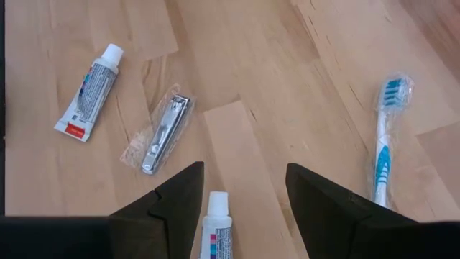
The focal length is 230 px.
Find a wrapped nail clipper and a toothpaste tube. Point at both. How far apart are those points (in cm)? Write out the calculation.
Wrapped nail clipper: pixel (162, 131), depth ~ 21.9 cm
Toothpaste tube: pixel (89, 93), depth ~ 22.9 cm
Difference in the image plane ~ 8.3 cm
Depth difference = 22.9 - 21.9 = 1.0 cm
Distance = sqrt(difference in the image plane**2 + depth difference**2) = sqrt(8.3**2 + 1.0**2) = 8.4 cm
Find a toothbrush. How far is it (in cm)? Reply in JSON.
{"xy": [386, 137], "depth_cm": 20.6}
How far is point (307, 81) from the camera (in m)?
0.233
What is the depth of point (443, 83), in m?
0.224
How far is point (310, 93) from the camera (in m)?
0.230
